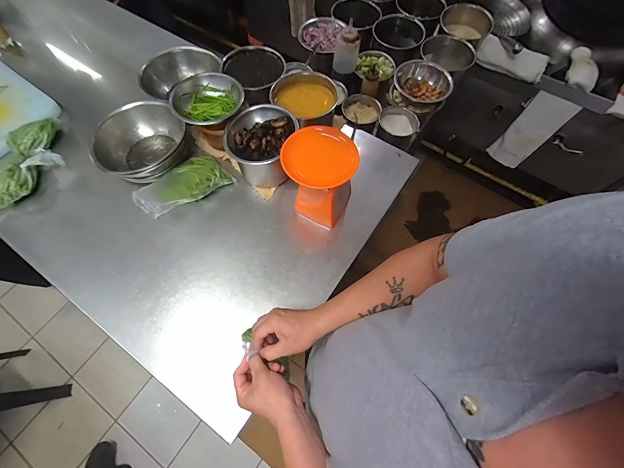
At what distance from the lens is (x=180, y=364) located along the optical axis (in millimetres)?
590

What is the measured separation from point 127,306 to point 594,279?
0.746 metres

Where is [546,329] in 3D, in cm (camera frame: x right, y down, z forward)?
(15.3, 6.3, 19.0)

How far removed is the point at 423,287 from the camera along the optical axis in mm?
443

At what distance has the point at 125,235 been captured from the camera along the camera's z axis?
0.707 metres

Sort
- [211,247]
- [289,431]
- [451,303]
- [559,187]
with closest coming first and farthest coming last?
[451,303] < [289,431] < [211,247] < [559,187]

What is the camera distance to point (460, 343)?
0.751 feet

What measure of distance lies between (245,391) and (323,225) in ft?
1.277

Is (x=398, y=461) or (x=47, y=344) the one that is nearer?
(x=398, y=461)

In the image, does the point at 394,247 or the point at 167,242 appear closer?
the point at 167,242

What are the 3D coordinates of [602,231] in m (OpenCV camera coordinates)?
(0.207, -0.002, 0.208)

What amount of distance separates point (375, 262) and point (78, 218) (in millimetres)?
1178

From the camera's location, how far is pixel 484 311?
232 mm

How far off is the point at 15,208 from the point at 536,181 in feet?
6.223

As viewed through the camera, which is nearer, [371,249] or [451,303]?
[451,303]

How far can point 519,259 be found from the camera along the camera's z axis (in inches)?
9.50

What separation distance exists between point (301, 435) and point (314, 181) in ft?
1.388

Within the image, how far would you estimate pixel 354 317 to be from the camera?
1.584 ft

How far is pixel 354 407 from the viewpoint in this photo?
1.040ft

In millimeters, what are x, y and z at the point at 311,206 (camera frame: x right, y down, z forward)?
(0, -64, 673)

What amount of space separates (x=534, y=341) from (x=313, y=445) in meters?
0.350

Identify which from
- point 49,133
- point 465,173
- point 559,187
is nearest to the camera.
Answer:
point 49,133

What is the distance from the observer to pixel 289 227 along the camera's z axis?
0.716m
